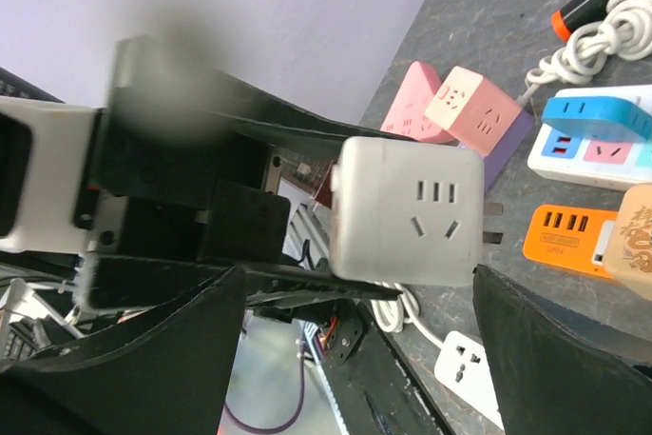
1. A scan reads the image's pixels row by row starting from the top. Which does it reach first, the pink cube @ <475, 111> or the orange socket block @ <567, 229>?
The pink cube
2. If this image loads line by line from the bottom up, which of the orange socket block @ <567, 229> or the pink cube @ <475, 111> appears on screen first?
The orange socket block
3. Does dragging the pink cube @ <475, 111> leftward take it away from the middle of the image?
No
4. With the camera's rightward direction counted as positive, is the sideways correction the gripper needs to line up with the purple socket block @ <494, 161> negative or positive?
Positive
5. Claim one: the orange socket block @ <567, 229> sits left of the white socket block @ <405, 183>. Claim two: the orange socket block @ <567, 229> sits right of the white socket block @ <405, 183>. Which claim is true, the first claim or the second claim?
The second claim
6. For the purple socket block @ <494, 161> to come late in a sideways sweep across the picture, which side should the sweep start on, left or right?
Left
